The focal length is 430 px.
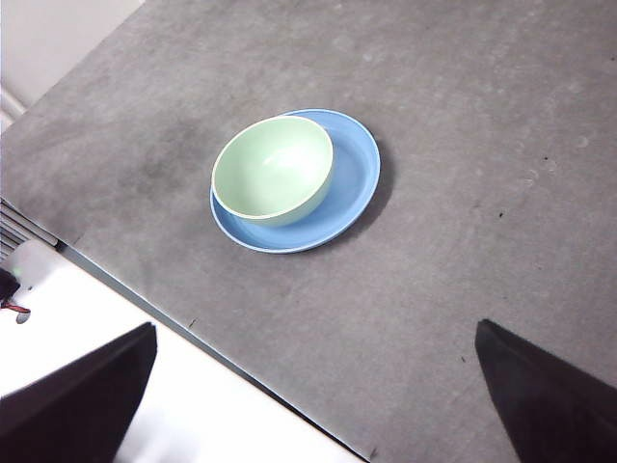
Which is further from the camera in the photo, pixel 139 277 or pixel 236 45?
pixel 236 45

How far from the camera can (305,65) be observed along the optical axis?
621 mm

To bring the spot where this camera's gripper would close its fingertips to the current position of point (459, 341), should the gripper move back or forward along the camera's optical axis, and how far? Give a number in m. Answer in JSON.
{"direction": "forward", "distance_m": 0.252}

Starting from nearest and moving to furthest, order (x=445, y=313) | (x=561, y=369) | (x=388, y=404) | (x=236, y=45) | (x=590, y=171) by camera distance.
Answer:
(x=561, y=369) < (x=388, y=404) < (x=445, y=313) < (x=590, y=171) < (x=236, y=45)

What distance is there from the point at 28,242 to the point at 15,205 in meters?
0.085

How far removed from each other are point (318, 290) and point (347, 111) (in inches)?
9.69

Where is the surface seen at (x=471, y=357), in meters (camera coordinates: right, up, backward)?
(0.130, -0.107, -0.366)

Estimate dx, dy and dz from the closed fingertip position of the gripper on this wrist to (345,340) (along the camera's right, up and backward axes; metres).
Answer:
(0.026, -0.072, -0.277)

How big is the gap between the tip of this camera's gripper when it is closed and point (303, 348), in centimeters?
29.6

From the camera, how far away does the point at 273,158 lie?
511 millimetres

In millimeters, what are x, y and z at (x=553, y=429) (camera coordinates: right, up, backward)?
(48, -40, -88)

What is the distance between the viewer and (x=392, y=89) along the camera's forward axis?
0.552m

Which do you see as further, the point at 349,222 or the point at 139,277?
the point at 139,277

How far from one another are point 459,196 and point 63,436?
0.418 m

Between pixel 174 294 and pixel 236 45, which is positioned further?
pixel 236 45

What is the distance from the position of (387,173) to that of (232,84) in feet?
0.972

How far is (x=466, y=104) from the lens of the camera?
50.7 cm

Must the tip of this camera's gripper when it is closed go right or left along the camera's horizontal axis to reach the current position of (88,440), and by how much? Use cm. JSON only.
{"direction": "left", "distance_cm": 4.9}

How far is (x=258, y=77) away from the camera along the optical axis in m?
0.634

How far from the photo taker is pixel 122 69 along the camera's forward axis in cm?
73.5

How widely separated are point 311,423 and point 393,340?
10.2cm

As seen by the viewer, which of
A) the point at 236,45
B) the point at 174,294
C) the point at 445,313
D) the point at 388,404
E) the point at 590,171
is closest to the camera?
the point at 388,404

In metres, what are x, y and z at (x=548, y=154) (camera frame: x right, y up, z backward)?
(0.236, 0.077, -0.445)

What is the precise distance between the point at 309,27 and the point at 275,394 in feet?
1.736

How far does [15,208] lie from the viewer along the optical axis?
622 millimetres

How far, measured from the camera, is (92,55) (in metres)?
0.786

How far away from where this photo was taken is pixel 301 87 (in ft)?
1.970
